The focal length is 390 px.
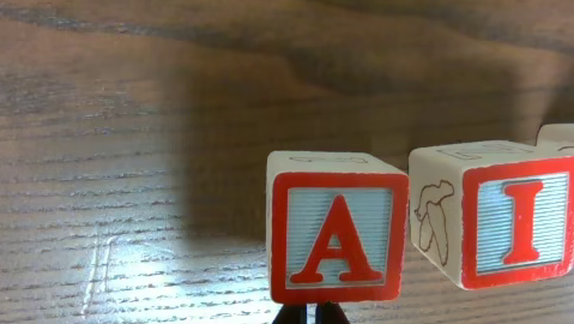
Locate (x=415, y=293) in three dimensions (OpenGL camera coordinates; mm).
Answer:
(41, -42, -119)

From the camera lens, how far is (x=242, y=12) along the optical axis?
10.1 cm

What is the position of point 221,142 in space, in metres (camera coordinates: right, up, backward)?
(-0.018, 0.005, -0.106)

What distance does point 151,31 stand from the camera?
10.0cm

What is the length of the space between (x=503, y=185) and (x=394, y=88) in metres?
0.040

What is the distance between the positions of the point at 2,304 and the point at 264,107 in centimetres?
9.0

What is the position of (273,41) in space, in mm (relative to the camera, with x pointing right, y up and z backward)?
(-3, 31, -103)

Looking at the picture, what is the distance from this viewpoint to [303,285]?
0.082 m

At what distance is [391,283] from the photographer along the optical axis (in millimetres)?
83

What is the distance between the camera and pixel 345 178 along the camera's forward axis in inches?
3.13

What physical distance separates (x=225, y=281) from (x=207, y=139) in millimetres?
41

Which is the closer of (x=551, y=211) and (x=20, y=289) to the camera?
(x=551, y=211)

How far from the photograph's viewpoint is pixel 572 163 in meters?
0.083

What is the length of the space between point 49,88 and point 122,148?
2.2cm

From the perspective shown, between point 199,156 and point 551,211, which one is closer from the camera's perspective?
point 551,211

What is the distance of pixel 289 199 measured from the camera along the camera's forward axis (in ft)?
0.261

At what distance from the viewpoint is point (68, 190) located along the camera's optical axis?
0.105 m

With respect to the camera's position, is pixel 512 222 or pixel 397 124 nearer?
pixel 512 222

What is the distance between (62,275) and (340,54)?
97 millimetres

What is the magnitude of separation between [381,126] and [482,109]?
31 mm

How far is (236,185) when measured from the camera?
108 millimetres
